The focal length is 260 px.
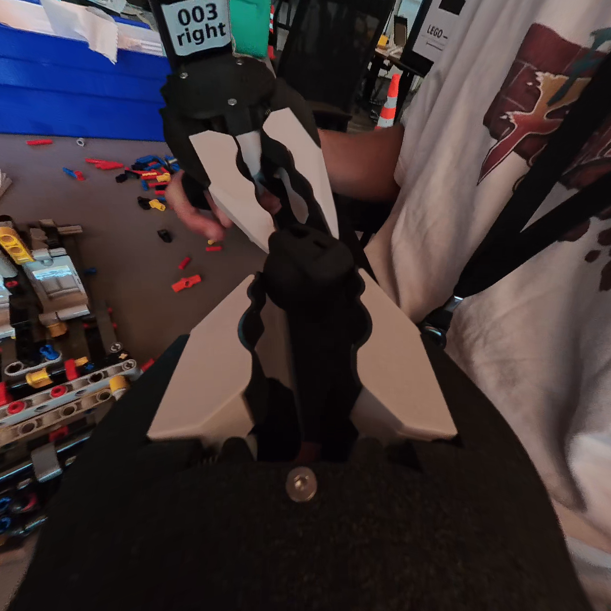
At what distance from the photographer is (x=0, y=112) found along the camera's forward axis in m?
0.30

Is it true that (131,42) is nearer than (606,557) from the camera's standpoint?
No

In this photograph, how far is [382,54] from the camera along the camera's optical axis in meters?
3.21

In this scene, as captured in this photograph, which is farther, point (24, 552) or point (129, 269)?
point (129, 269)

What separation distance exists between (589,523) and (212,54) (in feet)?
1.29

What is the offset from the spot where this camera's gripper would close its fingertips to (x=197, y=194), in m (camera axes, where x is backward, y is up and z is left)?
(-0.028, 0.064, 0.076)

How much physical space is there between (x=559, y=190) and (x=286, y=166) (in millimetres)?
171

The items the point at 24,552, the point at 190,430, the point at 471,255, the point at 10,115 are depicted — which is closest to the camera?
the point at 190,430

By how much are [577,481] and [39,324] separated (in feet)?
1.11

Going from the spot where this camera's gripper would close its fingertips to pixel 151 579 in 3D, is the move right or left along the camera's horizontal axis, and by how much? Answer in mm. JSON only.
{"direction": "left", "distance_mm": 23}

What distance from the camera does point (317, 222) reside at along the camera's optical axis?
6.03 inches

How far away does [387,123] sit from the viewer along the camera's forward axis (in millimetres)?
1846

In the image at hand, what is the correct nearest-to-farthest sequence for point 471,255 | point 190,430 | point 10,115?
point 190,430 → point 471,255 → point 10,115

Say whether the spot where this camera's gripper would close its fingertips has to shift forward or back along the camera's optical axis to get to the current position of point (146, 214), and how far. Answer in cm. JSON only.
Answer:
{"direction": "forward", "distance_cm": 12.8}

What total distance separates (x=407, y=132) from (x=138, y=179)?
1.071 ft

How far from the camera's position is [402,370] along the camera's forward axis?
0.08m

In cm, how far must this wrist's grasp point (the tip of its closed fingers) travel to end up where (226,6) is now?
17.0

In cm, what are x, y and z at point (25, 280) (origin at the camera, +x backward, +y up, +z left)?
(-15.9, 1.5, 17.4)

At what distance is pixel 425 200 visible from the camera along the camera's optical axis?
0.794 feet

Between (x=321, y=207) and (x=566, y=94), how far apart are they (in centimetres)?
17.1

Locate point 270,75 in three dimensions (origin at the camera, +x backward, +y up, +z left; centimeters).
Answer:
(-17.6, 15.8, 2.4)

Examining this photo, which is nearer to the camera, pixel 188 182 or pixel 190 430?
pixel 190 430

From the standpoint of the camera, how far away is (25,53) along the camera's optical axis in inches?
10.71

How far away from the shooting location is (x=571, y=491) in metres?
0.16

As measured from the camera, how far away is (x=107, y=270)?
22.2 cm

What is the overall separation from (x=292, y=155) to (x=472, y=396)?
15.5 cm

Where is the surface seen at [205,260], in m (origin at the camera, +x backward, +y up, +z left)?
(-0.257, 0.045, 0.100)
